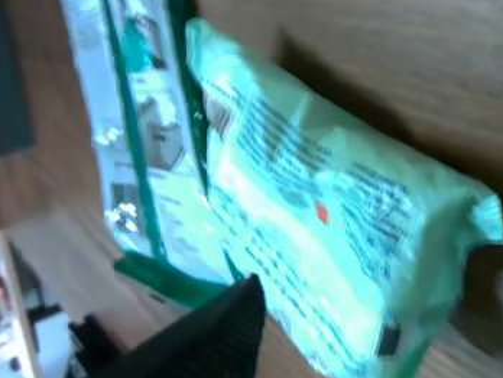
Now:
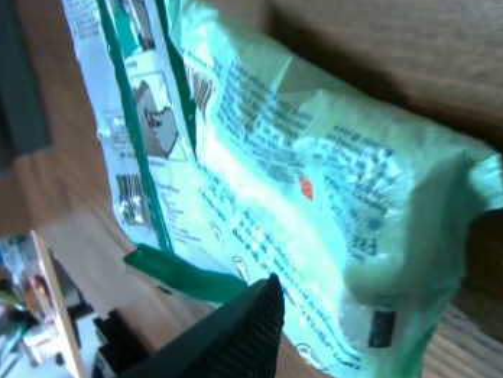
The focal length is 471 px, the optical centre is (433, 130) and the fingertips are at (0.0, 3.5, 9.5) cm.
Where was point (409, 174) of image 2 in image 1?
[421, 209]
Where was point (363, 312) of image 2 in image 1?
[373, 325]
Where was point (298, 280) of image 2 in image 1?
[308, 295]
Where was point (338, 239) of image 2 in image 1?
[352, 261]
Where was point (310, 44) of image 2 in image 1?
[322, 77]
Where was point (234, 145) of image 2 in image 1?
[253, 170]
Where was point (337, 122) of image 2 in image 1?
[354, 158]
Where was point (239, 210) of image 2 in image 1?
[252, 228]
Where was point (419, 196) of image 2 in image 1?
[429, 228]
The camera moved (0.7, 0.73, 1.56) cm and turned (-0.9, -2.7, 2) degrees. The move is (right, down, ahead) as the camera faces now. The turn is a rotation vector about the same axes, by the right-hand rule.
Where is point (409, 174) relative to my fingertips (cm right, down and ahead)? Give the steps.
Same point in image 1: (421, 209)
Lens distortion: small
Without the rotation = (421, 209) rotated by (0.9, 2.7, -2) degrees = (446, 201)
Disparity in x = 446 - 409 = 37 px
Pixels from centre = 446 - 433 = 13 px
Depth = (focal length · move right - pixels from centre · move ahead) / disparity = (471 · 0.7 - 13 · 1.56) / 37 = (329.7 - 20.28) / 37 = 309.42 / 37 = 8.4 cm
Right of the camera = (x - centre x) · depth / focal length = (409 - 433) · 8.4 / 471 = -0.4 cm
Down from the camera = (y - centre y) · depth / focal length = (174 - 130) · 8.4 / 471 = 0.8 cm
Offset = (right, down, depth) - fingertips = (-0.4, 0.8, 8.4) - (0.0, 3.5, 9.5) = (-0.4, -2.7, -1.1) cm
Between the fingers? no
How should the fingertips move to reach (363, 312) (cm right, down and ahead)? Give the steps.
Same point in image 1: (373, 325)
Lens distortion: small
Without the rotation = (373, 325) rotated by (0.9, 2.7, -2) degrees = (402, 317)
Disparity in x = 402 - 363 = 39 px
Pixels from centre = 402 - 433 = -31 px
Depth = (focal length · move right - pixels from centre · move ahead) / disparity = (471 · 0.7 - (-31) · 1.56) / 39 = (329.7 - (-48.36)) / 39 = 378.06 / 39 = 9.7 cm
Right of the camera = (x - centre x) · depth / focal length = (363 - 433) · 9.7 / 471 = -1.4 cm
Down from the camera = (y - centre y) · depth / focal length = (312 - 130) · 9.7 / 471 = 3.7 cm
Offset = (right, down, depth) - fingertips = (-1.4, 3.7, 9.7) - (0.0, 3.5, 9.5) = (-1.4, 0.2, 0.2) cm
Between the fingers? yes
